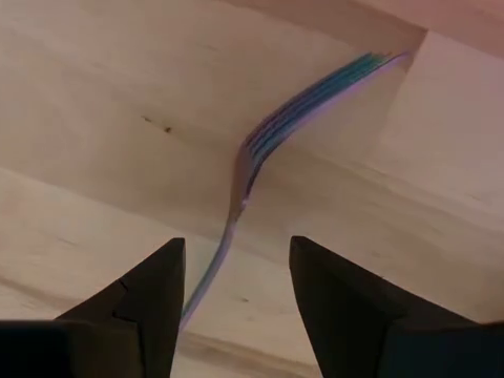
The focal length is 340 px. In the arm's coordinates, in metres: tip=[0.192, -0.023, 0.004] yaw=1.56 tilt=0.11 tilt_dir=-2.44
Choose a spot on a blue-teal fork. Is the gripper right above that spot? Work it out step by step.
Blue-teal fork: at (243, 189)
Spot straight below the gripper: (242, 229)
Gap right in the picture ≈ 0.000 m
Gap up in the picture ≈ 0.015 m
Picture right, in the arm's axes = (cos(yaw), sin(yaw)) = (cos(1.56), sin(1.56)) = (0.011, 1.000)
Picture up, in the arm's axes = (-sin(yaw), cos(yaw)) = (-1.000, 0.011)
Move = gap right × picture right + gap up × picture up = 0.000 × (0.011, 1.000) + 0.015 × (-1.000, 0.011) = (-0.015, 0.000) m
New position = tip + move = (0.192, -0.023) + (-0.015, 0.000) = (0.177, -0.023) m
Length of the move = √((-0.015)² + 0.000²) = 0.015 m
Lined up (within 0.02 m)? 0.015 < 0.02, so yes
